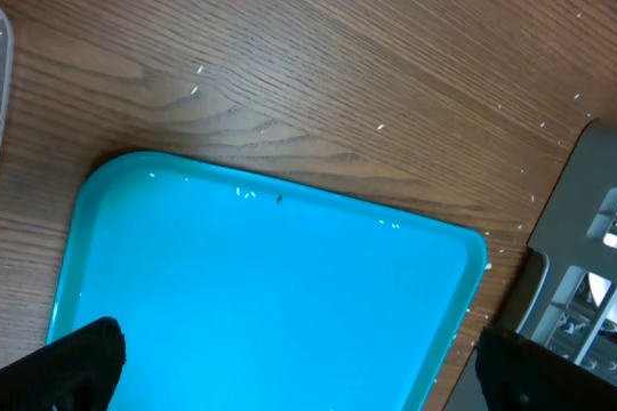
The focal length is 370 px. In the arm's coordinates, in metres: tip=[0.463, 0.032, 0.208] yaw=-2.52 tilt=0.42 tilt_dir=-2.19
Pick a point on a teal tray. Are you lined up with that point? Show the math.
Teal tray: pixel (286, 290)
Spot straight below the gripper: (193, 171)
Error right in the image ≈ 0.074 m
Error up in the image ≈ -0.120 m
Image right, in the arm's axes = (cos(yaw), sin(yaw)) = (cos(-2.52), sin(-2.52)) = (-0.813, -0.582)
Image up, in the arm's axes = (-sin(yaw), cos(yaw)) = (0.582, -0.813)
Move = error right × image right + error up × image up = 0.074 × (-0.813, -0.582) + (-0.120) × (0.582, -0.813) = (-0.130, 0.054) m
Target = tip + move = (0.463, 0.032) + (-0.130, 0.054) = (0.333, 0.086) m
Length of the move = √((-0.130)² + 0.054²) = 0.141 m
Lined up (within 0.02 m)? 0.141 ≥ 0.02, so no
